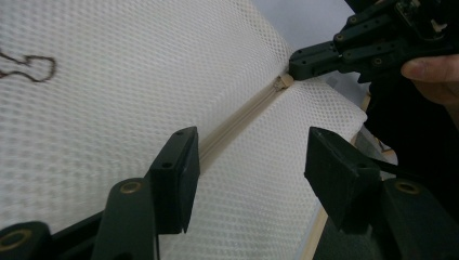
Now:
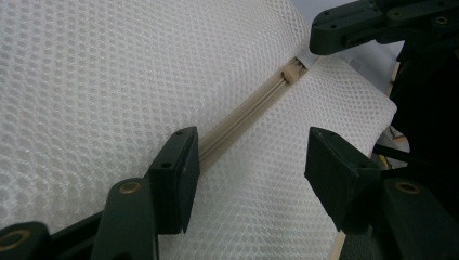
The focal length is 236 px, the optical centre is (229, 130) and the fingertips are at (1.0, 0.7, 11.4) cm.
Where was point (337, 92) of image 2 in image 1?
[313, 105]
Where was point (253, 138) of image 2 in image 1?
[246, 140]
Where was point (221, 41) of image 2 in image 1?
[220, 63]
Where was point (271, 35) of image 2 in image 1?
[259, 58]
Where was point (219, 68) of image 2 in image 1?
[219, 82]
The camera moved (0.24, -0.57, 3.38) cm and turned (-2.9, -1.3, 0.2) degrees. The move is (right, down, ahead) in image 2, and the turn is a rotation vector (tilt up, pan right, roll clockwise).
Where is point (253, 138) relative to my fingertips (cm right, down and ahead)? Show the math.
Same point in image 1: (246, 140)
Lens distortion: small
With the camera's turn undone = (246, 140) rotated by (2.9, 1.3, -0.2) degrees = (251, 128)
Parallax in y = 128 − 138 = -10 px
Pixels from centre = 128 − 130 = -2 px
Depth = (focal length × move down − pixels from centre × move ahead) ÷ parallax = (236 × (-0.57) − (-2) × 3.38) ÷ (-10) = (-134.52 − (-6.76)) ÷ (-10) = -127.76 ÷ (-10) = 12.8 cm
Right of the camera = (x − centre x) × depth ÷ focal length = (253 − 229) × 12.8 ÷ 236 = 1.3 cm
Down from the camera = (y − centre y) × depth ÷ focal length = (138 − 130) × 12.8 ÷ 236 = 0.4 cm
Offset = (right, down, depth) − fingertips = (1.3, 0.4, 12.8) − (1.0, 0.7, 11.4) = (0.3, -0.3, 1.4) cm
Would the fingertips close on that exact spot? maybe
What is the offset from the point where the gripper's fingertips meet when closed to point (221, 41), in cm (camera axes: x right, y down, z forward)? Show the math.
Same point in image 1: (220, 63)
Lens distortion: small
With the camera's turn undone = (220, 63) rotated by (2.9, 1.3, -0.2) degrees = (225, 50)
Parallax in y = 50 − 41 = 9 px, too small to triangulate
Estimated depth ≈ 15.2 cm
Right of the camera = (x − centre x) × depth ÷ focal length = (221 − 229) × 15.2 ÷ 236 = -0.5 cm
Down from the camera = (y − centre y) × depth ÷ focal length = (41 − 130) × 15.2 ÷ 236 = -5.7 cm
Offset = (right, down, depth) − fingertips = (-0.5, -5.7, 15.2) − (1.0, 0.7, 11.4) = (-1.5, -6.4, 3.8) cm
Would the fingertips close on that exact spot? no
